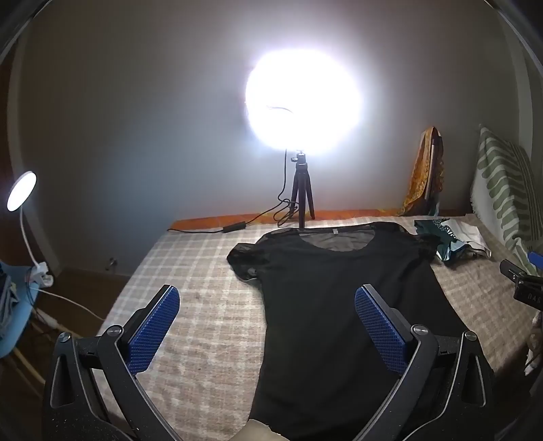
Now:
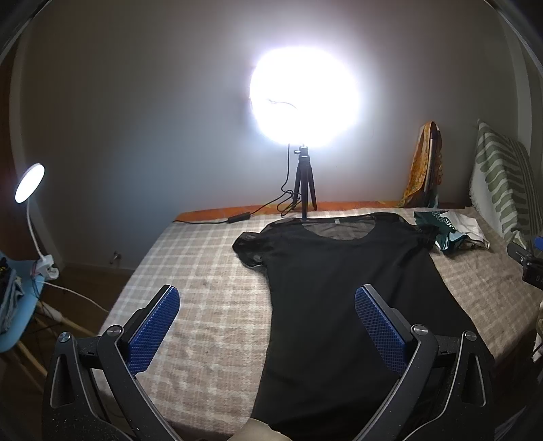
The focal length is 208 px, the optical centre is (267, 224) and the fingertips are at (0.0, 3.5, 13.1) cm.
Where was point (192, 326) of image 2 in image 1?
[184, 342]
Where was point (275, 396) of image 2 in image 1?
[269, 415]
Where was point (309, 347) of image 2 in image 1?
[304, 366]
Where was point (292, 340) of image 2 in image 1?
[286, 358]
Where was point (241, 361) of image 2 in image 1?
[233, 379]
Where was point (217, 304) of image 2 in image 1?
[210, 320]
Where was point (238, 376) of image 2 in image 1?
[231, 395]
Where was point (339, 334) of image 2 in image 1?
[336, 352]
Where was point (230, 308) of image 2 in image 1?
[223, 323]
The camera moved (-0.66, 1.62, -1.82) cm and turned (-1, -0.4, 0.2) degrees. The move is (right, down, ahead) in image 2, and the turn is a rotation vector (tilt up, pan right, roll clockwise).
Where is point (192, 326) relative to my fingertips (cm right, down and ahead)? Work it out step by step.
Match in image 1: (184, 342)
Lens distortion: too large to triangulate
Estimated depth ~ 30.9 cm
Right of the camera ~ -12.9 cm
Down from the camera ~ 17.5 cm
From the fingertips = (right, down, depth) - fingertips = (-12.9, 17.5, 30.9) - (0.0, 3.5, 13.1) = (-12.9, 14.0, 17.8) cm
Between the fingers? no
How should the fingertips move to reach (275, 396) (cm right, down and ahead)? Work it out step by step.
Match in image 1: (269, 415)
Lens distortion: too large to triangulate
Estimated depth ~ 19.3 cm
Right of the camera ~ 1.0 cm
Down from the camera ~ 21.3 cm
From the fingertips = (right, down, depth) - fingertips = (1.0, 21.3, 19.3) - (0.0, 3.5, 13.1) = (1.0, 17.8, 6.2) cm
Between the fingers? no
